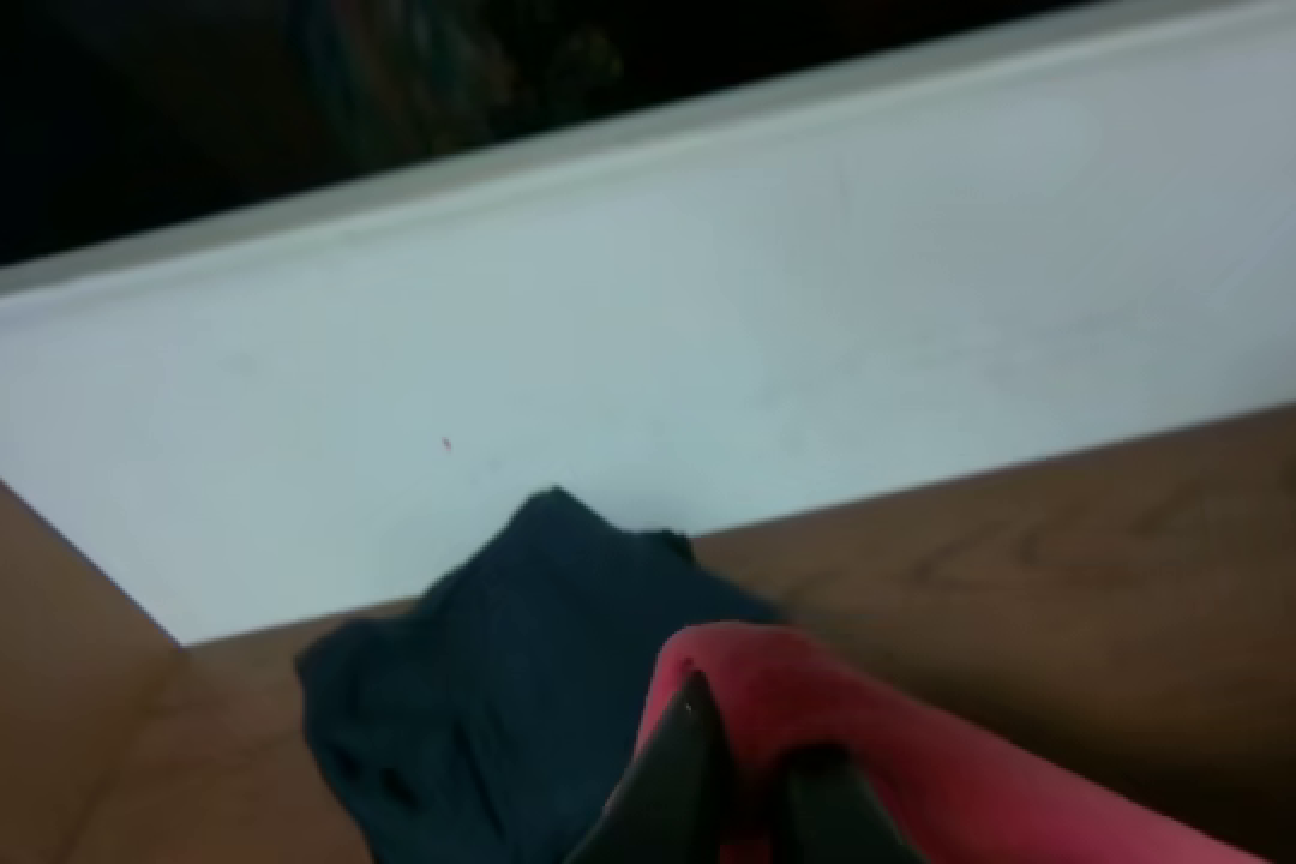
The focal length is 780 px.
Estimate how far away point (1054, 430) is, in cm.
72.3
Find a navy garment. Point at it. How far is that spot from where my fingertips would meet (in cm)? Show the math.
Where the fingertips would meet: at (737, 708), depth ≈ 9.5 cm
Navy garment: at (476, 694), depth ≈ 54.7 cm
Ahead = object depth - fingertip depth = 54.7 - 9.5 = 45.2 cm
Right of the fingertips ≈ -18.8 cm
Down from the fingertips ≈ 15.1 cm
Total distance = √(ahead² + right² + down²) = √(45.2² + (-18.8)² + 15.1²) = 51.2 cm
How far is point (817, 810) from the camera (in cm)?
6.0
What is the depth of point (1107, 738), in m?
0.53
